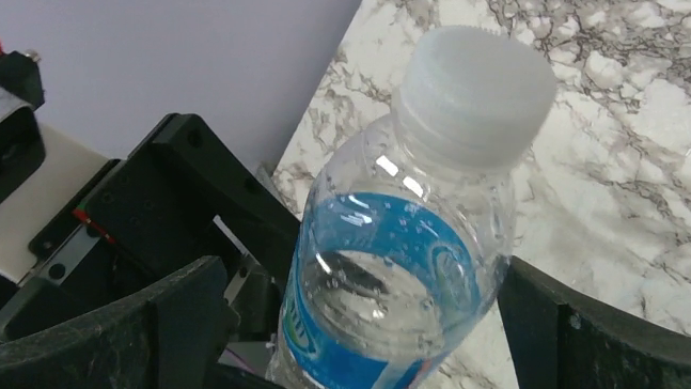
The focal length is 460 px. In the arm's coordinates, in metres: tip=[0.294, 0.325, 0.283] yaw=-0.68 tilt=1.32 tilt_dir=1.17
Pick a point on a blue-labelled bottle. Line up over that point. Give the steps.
Blue-labelled bottle: at (402, 259)
Going straight down, the gripper lands at: (357, 263)
Error right in the picture ≈ 0.028 m
Error up in the picture ≈ -0.004 m
Picture right, in the arm's axes = (cos(yaw), sin(yaw)) = (cos(-0.68), sin(-0.68)) = (0.778, -0.629)
Picture up, in the arm's axes = (-sin(yaw), cos(yaw)) = (0.629, 0.778)
Move = error right · picture right + error up · picture up = 0.028 · (0.778, -0.629) + (-0.004) · (0.629, 0.778) = (0.019, -0.021) m
New position = tip + move = (0.294, 0.325) + (0.019, -0.021) = (0.313, 0.304) m
Length of the move = √(0.019² + (-0.021)²) = 0.028 m
Lined up before the move (within 0.02 m)? 0.028 ≥ 0.02, so no
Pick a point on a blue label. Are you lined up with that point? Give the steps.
Blue label: at (379, 224)
Going straight down, the gripper lands at: (357, 263)
Error right in the picture ≈ 0.025 m
Error up in the picture ≈ 0.004 m
Picture right, in the arm's axes = (cos(yaw), sin(yaw)) = (cos(-0.68), sin(-0.68)) = (0.778, -0.629)
Picture up, in the arm's axes = (-sin(yaw), cos(yaw)) = (0.629, 0.778)
Move = error right · picture right + error up · picture up = 0.025 · (0.778, -0.629) + 0.004 · (0.629, 0.778) = (0.022, -0.013) m
New position = tip + move = (0.294, 0.325) + (0.022, -0.013) = (0.316, 0.312) m
Length of the move = √(0.022² + (-0.013)²) = 0.026 m
Lined up (within 0.02 m)? 0.026 ≥ 0.02, so no
